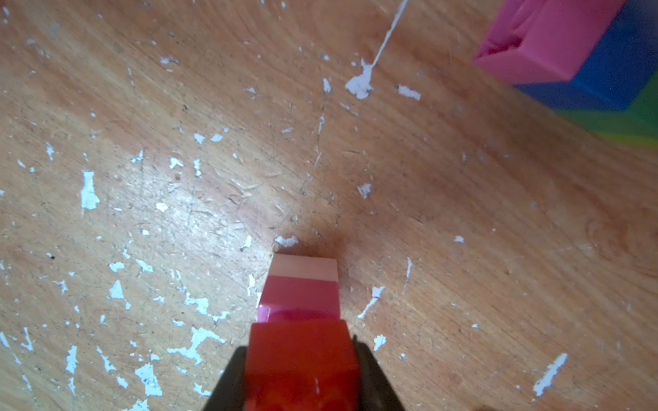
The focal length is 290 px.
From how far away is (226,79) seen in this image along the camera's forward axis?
12.4cm

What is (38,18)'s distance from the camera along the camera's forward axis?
0.377 feet

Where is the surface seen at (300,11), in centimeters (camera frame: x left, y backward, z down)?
(1.2, -11.7, -7.5)

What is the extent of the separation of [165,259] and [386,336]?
0.124m

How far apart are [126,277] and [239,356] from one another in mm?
107

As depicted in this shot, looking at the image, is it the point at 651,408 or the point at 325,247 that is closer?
the point at 325,247

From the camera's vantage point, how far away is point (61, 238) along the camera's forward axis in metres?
0.145

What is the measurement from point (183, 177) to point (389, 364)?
0.471 feet

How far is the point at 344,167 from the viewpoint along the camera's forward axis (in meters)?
0.136

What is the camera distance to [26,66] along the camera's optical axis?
120 mm

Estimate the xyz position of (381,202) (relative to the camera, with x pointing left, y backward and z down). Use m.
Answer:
(-0.024, -0.142, -0.002)

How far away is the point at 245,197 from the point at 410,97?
3.39 inches

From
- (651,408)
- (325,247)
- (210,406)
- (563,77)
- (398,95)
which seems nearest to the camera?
(210,406)

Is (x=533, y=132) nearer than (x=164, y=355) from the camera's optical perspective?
Yes

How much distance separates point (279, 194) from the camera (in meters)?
0.140

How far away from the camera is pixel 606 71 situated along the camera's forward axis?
96 millimetres

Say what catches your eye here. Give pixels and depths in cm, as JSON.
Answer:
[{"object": "tabletop", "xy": [73, 74], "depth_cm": 12.2}, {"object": "red brick", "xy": [300, 374], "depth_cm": 7.7}]

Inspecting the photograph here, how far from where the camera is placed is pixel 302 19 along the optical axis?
11.8cm
